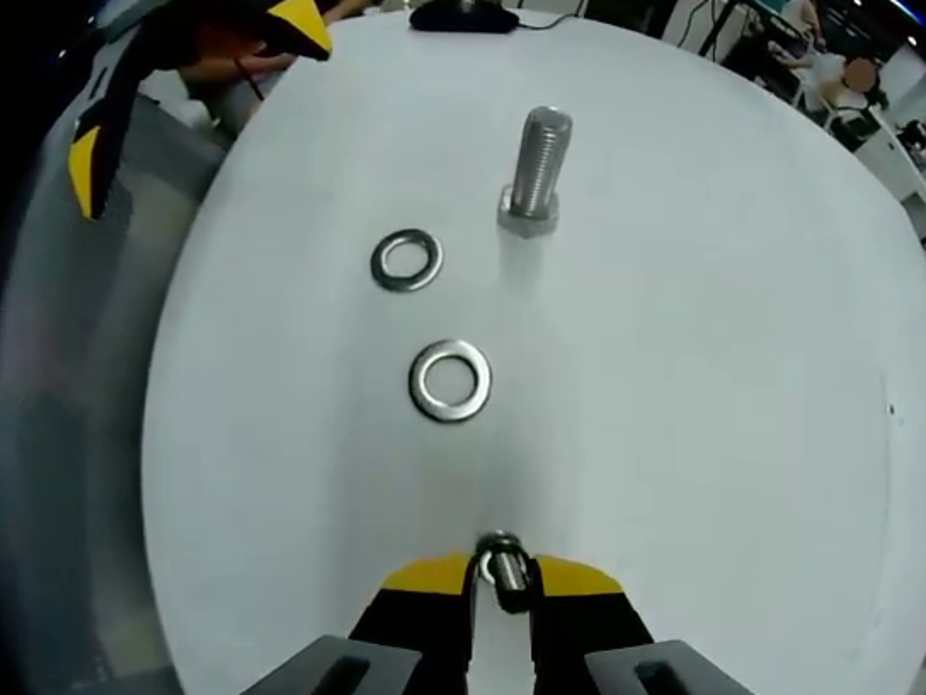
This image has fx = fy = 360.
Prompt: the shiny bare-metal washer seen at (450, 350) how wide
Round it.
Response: Close to 4 centimetres.

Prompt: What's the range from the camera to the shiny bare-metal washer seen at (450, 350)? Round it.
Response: Estimated at 16 centimetres.

